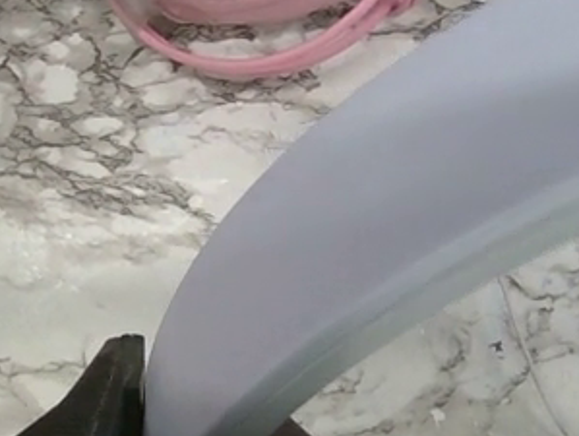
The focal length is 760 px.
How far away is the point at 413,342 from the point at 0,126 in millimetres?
244

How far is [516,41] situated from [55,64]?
36.7cm

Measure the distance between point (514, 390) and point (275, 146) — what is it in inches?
6.92

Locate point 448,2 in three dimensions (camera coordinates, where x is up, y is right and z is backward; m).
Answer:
(0.110, 0.081, -0.407)

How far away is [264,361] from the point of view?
0.236 feet

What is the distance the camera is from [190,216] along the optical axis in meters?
0.40

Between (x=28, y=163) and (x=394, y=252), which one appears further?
(x=28, y=163)

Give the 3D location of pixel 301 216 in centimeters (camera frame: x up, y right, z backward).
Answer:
(0.0, 0.1, -7.3)

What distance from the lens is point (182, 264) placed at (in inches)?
15.52

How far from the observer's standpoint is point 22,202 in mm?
391

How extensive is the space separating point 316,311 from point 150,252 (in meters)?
0.34

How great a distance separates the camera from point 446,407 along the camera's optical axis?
396 mm

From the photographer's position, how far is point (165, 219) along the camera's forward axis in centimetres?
39.5

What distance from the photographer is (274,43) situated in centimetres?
40.2

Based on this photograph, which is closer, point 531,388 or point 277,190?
point 277,190

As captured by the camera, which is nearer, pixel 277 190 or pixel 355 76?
pixel 277 190

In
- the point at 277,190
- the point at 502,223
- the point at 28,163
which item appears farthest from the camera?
the point at 28,163

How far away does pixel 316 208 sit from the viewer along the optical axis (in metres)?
0.07

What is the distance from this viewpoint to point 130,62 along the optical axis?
39.8 cm

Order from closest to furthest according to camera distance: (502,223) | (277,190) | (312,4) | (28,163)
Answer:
(502,223) < (277,190) < (312,4) < (28,163)

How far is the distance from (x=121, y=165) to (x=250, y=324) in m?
0.33

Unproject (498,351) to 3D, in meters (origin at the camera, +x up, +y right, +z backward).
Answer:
(-0.069, 0.107, -0.399)
